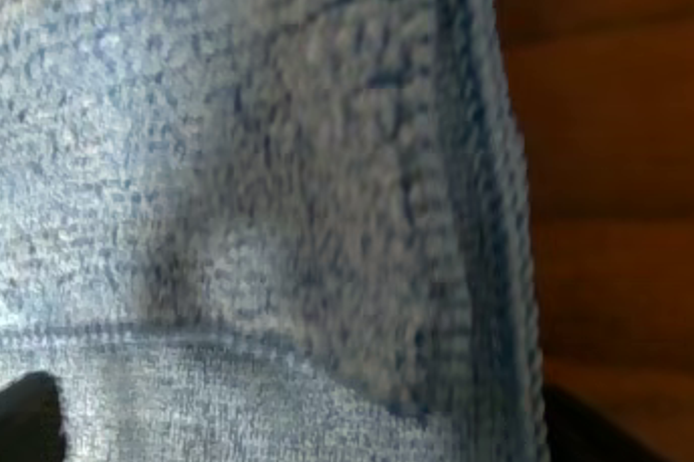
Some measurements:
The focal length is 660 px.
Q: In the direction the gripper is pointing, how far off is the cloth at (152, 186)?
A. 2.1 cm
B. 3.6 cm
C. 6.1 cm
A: A.
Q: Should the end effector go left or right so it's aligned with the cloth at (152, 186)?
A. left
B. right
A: A.
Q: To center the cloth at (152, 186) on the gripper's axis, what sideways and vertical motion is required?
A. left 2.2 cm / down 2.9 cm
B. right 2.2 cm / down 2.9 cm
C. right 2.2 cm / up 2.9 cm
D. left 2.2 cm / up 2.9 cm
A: D.
